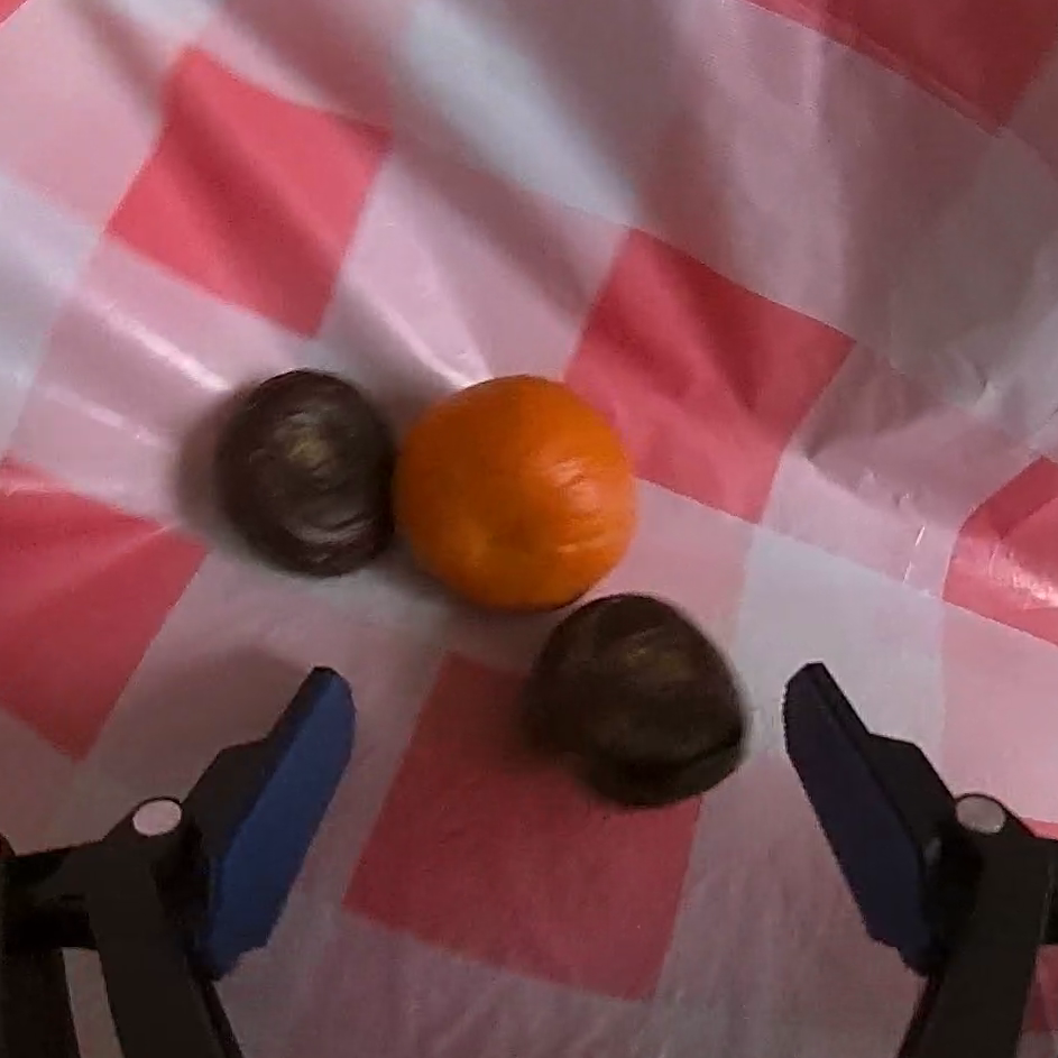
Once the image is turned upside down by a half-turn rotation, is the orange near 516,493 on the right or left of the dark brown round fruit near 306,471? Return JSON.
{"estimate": "left"}
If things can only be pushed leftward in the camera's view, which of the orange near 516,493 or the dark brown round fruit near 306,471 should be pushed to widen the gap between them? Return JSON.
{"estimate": "the dark brown round fruit"}
